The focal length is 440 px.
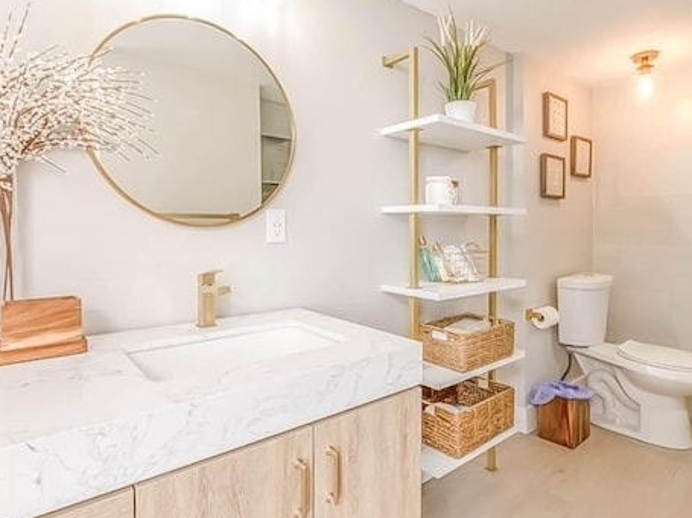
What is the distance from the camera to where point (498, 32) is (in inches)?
87.2

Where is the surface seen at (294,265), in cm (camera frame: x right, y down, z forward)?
(-19, 2, 161)

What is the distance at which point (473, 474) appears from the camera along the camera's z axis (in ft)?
6.78

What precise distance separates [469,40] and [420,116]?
0.36 m

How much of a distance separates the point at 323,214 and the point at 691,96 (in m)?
2.54

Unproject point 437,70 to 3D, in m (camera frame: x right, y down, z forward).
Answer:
(0.44, -0.90, 2.09)

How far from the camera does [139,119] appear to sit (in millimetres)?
1295

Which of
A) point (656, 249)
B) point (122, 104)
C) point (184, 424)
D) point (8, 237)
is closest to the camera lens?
point (184, 424)

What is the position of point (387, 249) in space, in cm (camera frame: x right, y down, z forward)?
(18, -4, 190)

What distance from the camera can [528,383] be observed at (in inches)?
99.2

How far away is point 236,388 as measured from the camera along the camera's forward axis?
2.66 ft

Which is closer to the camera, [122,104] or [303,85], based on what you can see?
[122,104]

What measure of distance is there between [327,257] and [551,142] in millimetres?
1786

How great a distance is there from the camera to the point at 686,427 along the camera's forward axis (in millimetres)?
2269

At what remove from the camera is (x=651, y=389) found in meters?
2.29

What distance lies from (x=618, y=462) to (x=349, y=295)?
5.48 ft

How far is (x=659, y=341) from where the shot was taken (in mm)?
2774

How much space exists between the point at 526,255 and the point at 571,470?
114cm

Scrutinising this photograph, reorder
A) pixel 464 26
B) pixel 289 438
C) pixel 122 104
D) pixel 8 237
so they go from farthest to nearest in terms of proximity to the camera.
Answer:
pixel 464 26, pixel 122 104, pixel 8 237, pixel 289 438

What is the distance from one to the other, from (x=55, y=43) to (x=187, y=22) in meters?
0.38

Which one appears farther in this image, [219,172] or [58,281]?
[219,172]

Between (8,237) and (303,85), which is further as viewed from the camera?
(303,85)

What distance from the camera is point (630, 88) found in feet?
9.45
